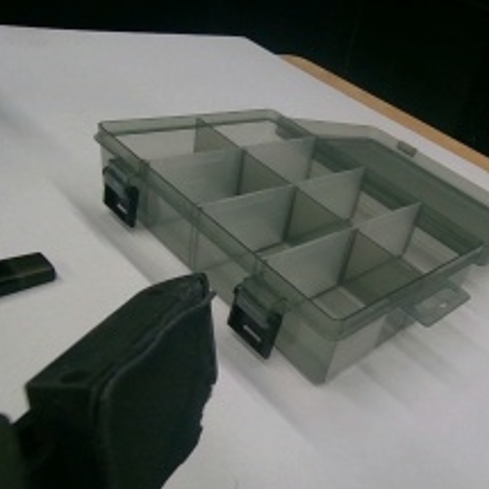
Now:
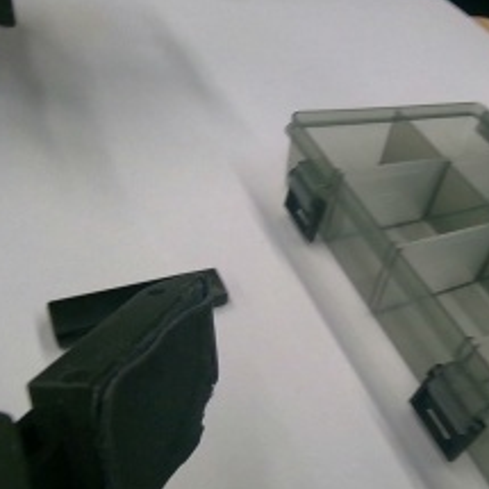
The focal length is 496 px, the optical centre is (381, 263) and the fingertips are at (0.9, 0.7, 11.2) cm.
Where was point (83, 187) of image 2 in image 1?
out of view
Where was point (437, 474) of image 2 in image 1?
[257, 371]
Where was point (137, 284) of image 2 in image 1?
out of view
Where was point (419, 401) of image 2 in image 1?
[235, 321]
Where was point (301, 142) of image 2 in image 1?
[110, 145]
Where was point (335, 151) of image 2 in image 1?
[144, 151]
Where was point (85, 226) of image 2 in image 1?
out of view
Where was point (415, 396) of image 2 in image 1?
[230, 318]
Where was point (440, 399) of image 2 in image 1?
[245, 308]
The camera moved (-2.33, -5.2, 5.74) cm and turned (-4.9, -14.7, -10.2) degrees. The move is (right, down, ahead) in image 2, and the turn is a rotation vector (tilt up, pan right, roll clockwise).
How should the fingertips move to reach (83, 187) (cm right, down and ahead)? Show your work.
Match in image 1: out of view, so can't triangulate
Estimated depth: about 23.1 cm
Right of the camera = (x - centre x) * depth / focal length = (83 - 381) * 23.1 / 496 = -13.9 cm
Down from the camera = (y - centre y) * depth / focal length = (187 - 263) * 23.1 / 496 = -3.5 cm
From the fingertips = (right, down, depth) - fingertips = (-13.9, -3.5, 23.1) - (0.9, 0.7, 11.2) = (-14.8, -4.2, 11.9) cm
Is that point where the fingertips would close? no
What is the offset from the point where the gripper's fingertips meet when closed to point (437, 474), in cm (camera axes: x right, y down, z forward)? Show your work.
Match in image 1: (257, 371)
Lens distortion: small
With the camera's turn undone = (257, 371) rotated by (4.9, 14.7, 10.2) degrees = (374, 313)
Shift in y = 313 - 474 = -161 px
Pixels from centre = 313 - 263 = 50 px
Depth = (focal length * move down - pixels from centre * move ahead) / shift = (496 * (-5.2) - 50 * 5.74) / (-161) = (-2579.2 - 287) / (-161) = -2866.2 / (-161) = 17.8 cm
Right of the camera = (x - centre x) * depth / focal length = (437 - 381) * 17.8 / 496 = 2.0 cm
Down from the camera = (y - centre y) * depth / focal length = (474 - 263) * 17.8 / 496 = 7.6 cm
From the fingertips = (right, down, depth) - fingertips = (2.0, 7.6, 17.8) - (0.9, 0.7, 11.2) = (1.1, 6.9, 6.6) cm
Is that point where the fingertips would close? no
